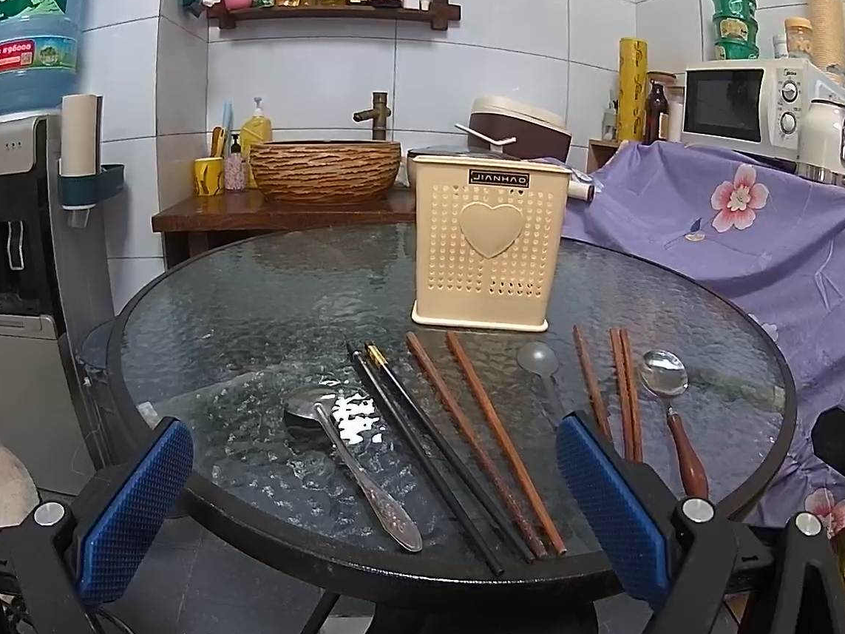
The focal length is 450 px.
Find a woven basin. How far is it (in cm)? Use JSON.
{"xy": [316, 171], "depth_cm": 98.3}
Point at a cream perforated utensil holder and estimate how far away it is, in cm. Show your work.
Pixel: (489, 218)
Opposite edges: (416, 238), (558, 247)
Apparent span = sqrt((558 - 416)^2 + (247 - 238)^2) = 142 px
Real span: about 13.2 cm
Distance = focal length * real span / apparent span = 450 * 13.2 / 142 = 41.8 cm
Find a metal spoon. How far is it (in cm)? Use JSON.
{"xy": [312, 402], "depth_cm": 29.9}
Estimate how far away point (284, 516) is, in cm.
20.8
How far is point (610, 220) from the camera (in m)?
0.905
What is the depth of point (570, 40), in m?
1.299
